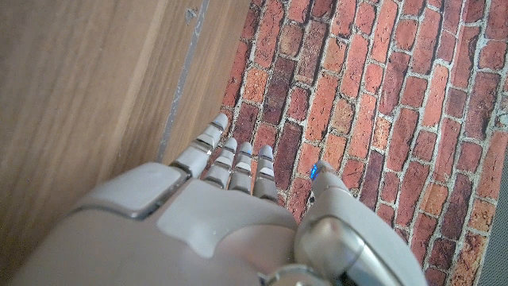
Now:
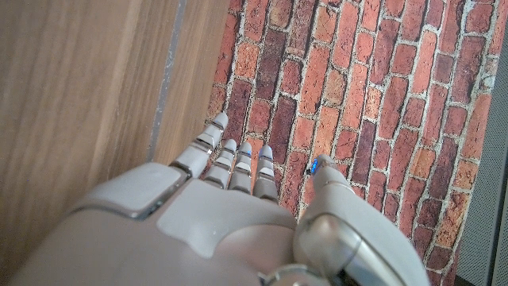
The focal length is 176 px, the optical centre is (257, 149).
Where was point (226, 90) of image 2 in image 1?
[233, 113]
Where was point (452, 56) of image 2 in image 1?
[464, 90]
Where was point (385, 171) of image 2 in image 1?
[393, 204]
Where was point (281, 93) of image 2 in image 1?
[287, 118]
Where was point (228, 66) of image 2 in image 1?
[237, 90]
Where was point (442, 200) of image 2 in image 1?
[456, 241]
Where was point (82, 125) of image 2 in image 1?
[81, 173]
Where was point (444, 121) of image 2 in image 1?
[457, 156]
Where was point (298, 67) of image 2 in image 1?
[305, 95]
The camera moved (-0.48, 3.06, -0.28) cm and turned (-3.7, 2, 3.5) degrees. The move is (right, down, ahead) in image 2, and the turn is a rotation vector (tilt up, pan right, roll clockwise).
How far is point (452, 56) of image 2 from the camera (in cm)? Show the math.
Match in image 1: (464, 90)
Lens distortion: small, but non-square pixels can throw off triangulation
Depth by eye ~ 55.3 cm
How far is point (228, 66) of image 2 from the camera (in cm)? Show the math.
Match in image 1: (237, 90)
Lens distortion: small, but non-square pixels can throw off triangulation
Depth by eye ~ 49.7 cm
